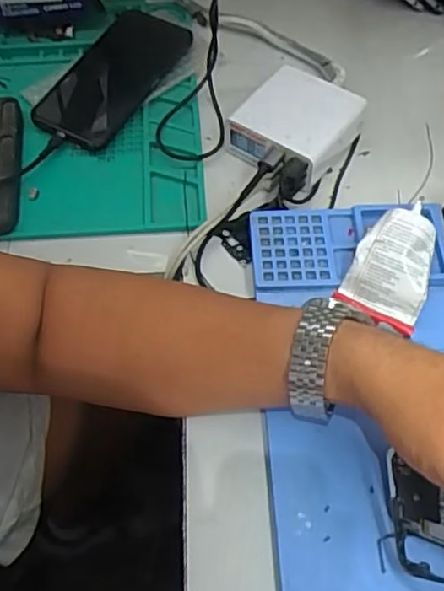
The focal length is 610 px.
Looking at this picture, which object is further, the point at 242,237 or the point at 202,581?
the point at 242,237

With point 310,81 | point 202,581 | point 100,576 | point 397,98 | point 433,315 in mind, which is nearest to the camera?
point 202,581

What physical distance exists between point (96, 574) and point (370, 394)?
0.907 meters

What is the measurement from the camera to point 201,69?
1.907ft

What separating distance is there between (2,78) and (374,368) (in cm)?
46.4

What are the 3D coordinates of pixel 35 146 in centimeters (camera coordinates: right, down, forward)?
(-16.8, -13.3, 55.1)

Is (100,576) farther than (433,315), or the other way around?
(100,576)

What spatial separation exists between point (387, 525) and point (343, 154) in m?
0.311

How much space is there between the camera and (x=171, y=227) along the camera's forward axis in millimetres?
491

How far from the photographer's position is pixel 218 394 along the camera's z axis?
14.51 inches

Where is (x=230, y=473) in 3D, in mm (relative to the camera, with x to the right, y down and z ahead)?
(6, 115, 389)

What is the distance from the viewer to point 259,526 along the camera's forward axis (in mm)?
371

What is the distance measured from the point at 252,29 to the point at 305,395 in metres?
0.422

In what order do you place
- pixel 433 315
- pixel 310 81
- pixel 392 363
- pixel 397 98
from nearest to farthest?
pixel 392 363, pixel 433 315, pixel 310 81, pixel 397 98

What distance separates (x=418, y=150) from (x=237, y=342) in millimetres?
300

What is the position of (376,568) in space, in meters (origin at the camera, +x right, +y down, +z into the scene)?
(0.091, 0.161, 0.354)

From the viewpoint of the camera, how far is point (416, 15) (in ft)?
2.146

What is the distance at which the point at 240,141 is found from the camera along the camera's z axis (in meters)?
0.522

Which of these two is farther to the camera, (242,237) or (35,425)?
(35,425)

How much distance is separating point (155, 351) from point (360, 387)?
0.126 metres

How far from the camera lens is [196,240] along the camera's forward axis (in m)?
0.474

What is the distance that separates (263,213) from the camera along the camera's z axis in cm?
47.7

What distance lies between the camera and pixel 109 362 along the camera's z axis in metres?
0.384
